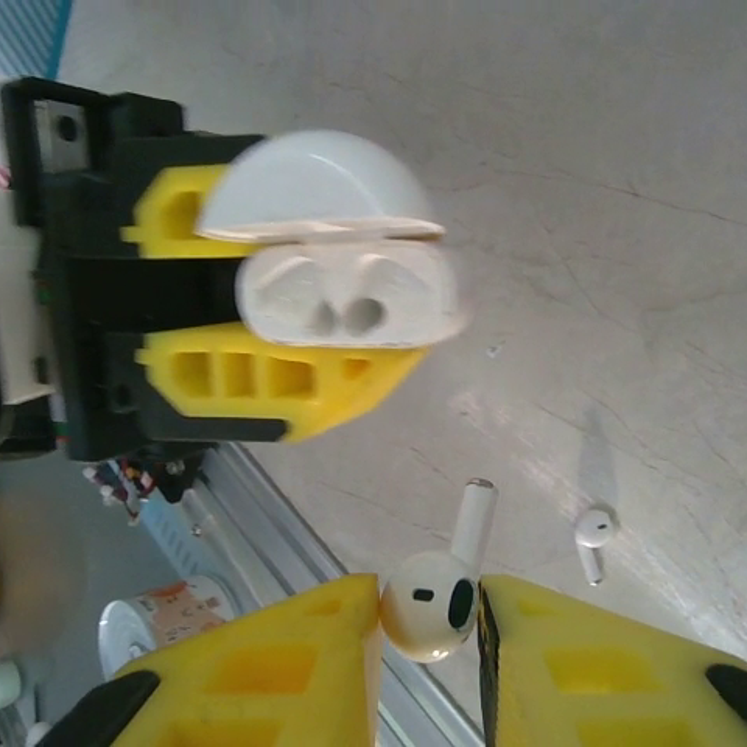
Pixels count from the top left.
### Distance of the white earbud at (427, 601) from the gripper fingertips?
The gap is 0.002 meters.

